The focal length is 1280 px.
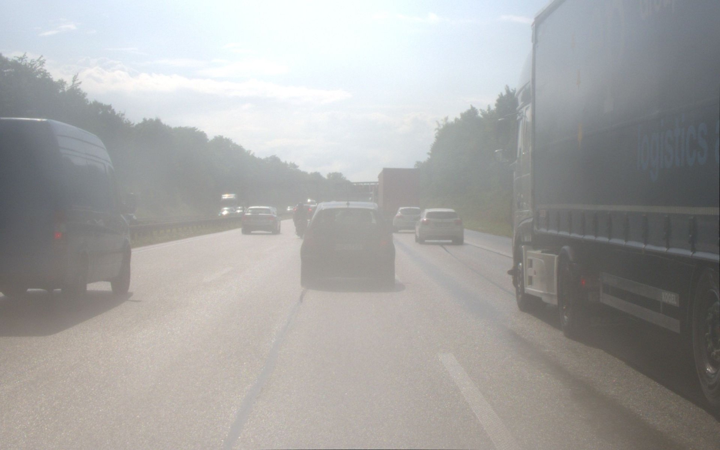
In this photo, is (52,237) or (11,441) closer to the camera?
(11,441)

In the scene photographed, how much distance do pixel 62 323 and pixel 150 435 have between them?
8365mm

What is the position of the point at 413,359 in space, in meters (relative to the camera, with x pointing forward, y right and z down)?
(12.91, 0.57, 1.39)

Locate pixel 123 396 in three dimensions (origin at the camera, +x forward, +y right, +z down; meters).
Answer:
(10.08, -1.84, 1.37)

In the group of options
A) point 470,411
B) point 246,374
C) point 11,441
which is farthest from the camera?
point 246,374

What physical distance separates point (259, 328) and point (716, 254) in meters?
8.02

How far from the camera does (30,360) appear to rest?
493 inches

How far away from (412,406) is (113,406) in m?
2.29

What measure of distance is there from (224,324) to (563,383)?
6160 mm

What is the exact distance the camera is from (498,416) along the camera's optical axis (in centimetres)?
939

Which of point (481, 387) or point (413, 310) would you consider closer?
point (481, 387)

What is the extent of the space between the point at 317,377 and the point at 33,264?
5.91 metres

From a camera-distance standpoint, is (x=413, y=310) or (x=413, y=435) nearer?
(x=413, y=435)

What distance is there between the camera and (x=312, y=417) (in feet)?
30.6

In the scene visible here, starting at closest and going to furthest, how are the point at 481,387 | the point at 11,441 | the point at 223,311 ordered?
the point at 11,441 → the point at 481,387 → the point at 223,311

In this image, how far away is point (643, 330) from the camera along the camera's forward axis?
13.5 m

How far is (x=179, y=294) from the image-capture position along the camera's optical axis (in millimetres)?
21570

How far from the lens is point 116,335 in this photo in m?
15.1

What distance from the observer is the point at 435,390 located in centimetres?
1091

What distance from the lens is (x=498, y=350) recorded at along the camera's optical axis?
13.8m

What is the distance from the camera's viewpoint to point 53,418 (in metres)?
9.30

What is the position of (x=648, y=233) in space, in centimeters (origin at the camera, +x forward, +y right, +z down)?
(1088, 247, 11)

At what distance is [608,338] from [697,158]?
4594 millimetres
